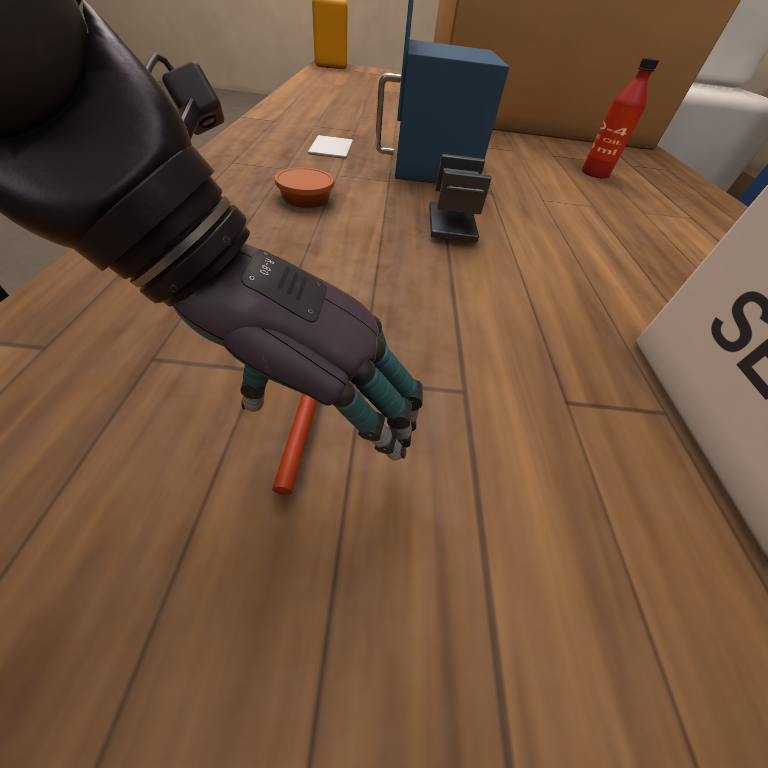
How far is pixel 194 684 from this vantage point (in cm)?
20.8

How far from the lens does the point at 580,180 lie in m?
0.863

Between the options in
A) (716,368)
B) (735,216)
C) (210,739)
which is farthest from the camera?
(735,216)

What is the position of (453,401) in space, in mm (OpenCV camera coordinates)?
(72, 18, 367)

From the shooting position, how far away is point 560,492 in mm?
310

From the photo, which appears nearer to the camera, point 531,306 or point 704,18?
point 531,306

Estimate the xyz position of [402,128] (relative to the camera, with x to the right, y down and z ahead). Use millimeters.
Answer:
(36, -501, 691)

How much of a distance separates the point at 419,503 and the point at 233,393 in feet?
0.681

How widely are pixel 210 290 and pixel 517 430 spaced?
0.980ft

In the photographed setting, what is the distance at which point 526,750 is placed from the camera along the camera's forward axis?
0.202 metres

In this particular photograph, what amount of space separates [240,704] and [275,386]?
0.793 ft

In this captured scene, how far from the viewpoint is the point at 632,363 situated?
0.432m

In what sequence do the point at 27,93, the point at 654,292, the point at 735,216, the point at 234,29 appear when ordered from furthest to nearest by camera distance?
the point at 234,29 → the point at 735,216 → the point at 654,292 → the point at 27,93

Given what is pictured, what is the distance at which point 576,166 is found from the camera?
3.065 ft

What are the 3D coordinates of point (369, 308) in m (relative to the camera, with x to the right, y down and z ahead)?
(-0.019, -0.098, 0.457)

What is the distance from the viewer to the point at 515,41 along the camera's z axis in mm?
949

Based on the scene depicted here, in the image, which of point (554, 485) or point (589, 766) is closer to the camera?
point (589, 766)

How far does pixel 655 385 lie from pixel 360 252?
0.431m

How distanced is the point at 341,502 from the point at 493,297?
0.359 m

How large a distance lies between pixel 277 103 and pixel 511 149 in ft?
2.359

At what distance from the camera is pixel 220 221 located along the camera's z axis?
0.151 meters

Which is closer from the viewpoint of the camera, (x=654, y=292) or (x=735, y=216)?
(x=654, y=292)

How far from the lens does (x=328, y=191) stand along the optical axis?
63.0 cm
